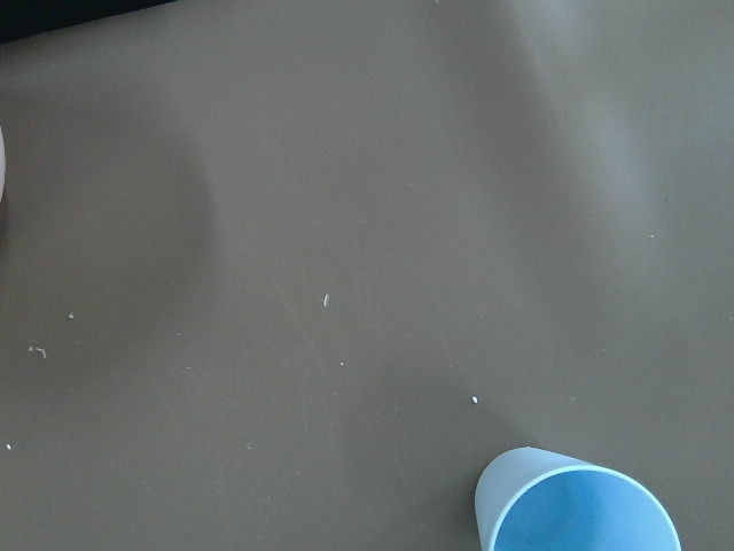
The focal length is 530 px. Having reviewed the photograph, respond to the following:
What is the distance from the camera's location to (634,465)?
11.57 inches

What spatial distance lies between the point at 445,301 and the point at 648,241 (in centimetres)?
12.3

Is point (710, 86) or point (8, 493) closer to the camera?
point (8, 493)

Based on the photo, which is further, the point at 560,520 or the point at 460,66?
the point at 460,66

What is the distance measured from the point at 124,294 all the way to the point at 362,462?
0.547 feet

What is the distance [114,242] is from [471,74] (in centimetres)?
23.5

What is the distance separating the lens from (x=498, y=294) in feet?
1.004

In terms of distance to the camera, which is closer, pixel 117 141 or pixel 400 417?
pixel 400 417

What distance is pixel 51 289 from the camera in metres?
0.310

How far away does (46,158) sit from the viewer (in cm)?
31.9

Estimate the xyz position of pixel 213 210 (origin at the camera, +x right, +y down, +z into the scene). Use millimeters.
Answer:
(-90, -40, 314)

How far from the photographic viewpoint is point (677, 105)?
1.042 feet

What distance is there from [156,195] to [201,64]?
0.279 ft

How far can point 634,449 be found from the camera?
0.295 m

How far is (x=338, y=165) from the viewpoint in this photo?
316mm

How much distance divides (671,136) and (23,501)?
0.427 meters

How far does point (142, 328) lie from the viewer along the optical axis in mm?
306

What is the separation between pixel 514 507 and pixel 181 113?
0.297 meters

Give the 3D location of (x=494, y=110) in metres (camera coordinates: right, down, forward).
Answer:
(0.076, -0.100, 0.319)

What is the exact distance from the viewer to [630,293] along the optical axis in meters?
0.305

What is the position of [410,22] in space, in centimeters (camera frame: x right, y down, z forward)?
(2.6, -15.7, 32.6)
